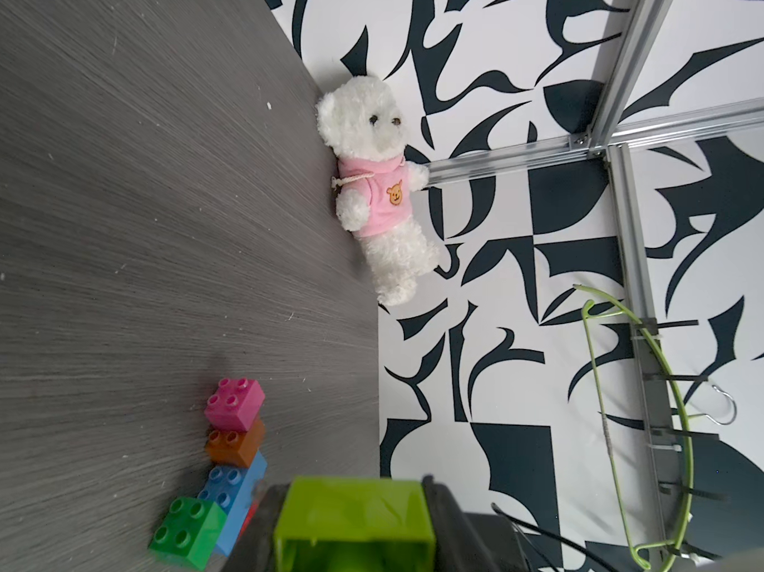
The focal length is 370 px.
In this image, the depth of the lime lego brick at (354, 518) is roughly 77 mm.
